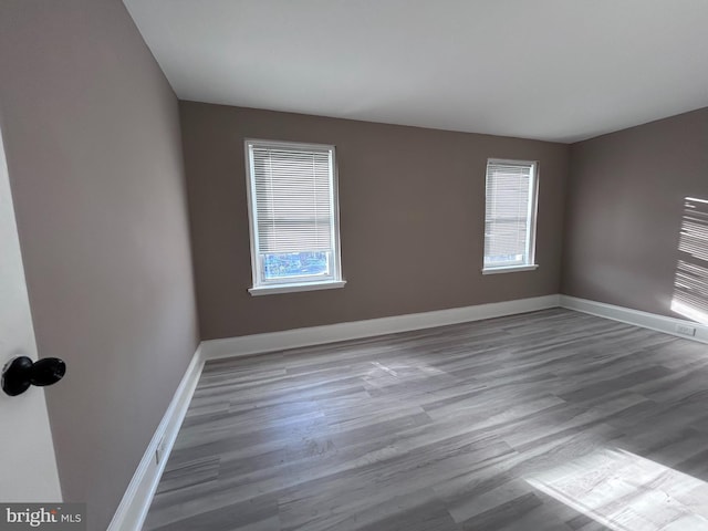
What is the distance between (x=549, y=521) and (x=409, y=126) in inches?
137

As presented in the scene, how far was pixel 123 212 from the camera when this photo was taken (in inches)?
52.5

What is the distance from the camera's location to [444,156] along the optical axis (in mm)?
3510

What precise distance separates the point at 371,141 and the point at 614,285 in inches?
150

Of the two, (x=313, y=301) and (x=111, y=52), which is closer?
(x=111, y=52)

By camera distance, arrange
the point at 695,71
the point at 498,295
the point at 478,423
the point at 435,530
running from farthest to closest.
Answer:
the point at 498,295, the point at 695,71, the point at 478,423, the point at 435,530

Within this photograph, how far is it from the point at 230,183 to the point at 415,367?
98.6 inches

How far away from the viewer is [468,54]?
199cm

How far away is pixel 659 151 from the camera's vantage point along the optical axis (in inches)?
130

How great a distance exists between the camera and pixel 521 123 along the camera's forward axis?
332cm

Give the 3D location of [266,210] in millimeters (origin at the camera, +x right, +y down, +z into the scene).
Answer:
(-902, -562, 2875)

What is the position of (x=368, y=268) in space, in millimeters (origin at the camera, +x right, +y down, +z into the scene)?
(177, 33, 3328)

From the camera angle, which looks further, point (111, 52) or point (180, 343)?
point (180, 343)

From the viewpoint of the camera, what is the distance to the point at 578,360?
272 cm

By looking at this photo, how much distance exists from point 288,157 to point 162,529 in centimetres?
282

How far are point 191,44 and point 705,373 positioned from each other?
15.7ft

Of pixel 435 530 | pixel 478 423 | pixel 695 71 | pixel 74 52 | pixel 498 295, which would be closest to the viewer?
pixel 74 52

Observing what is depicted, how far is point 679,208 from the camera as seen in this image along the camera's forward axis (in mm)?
3189

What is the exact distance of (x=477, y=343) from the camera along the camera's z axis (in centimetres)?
316

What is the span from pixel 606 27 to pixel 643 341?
3184 mm

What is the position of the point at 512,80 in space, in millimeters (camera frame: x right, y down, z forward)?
(1332, -1555, 2352)

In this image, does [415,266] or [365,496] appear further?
[415,266]

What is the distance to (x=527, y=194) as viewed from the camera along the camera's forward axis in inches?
162
